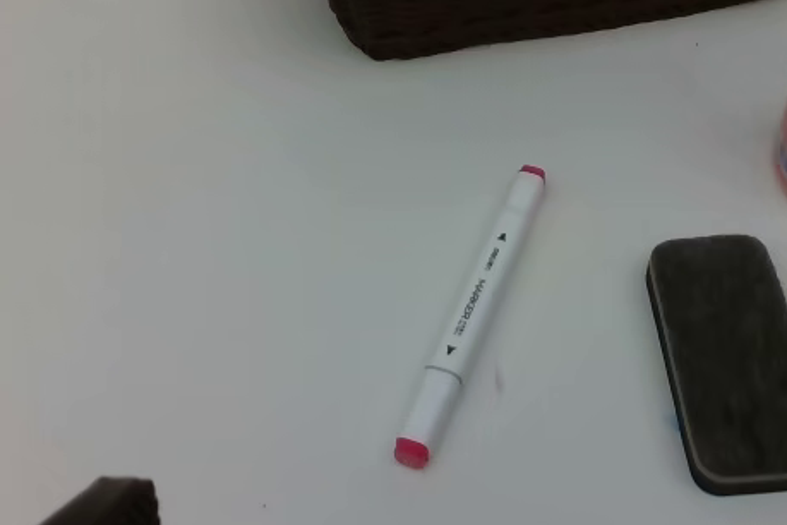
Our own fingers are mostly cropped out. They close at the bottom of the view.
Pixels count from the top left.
**Question:** Robot, how far forward along the approach axis is the marker from your fingertips?
**Answer:** About 302 mm.

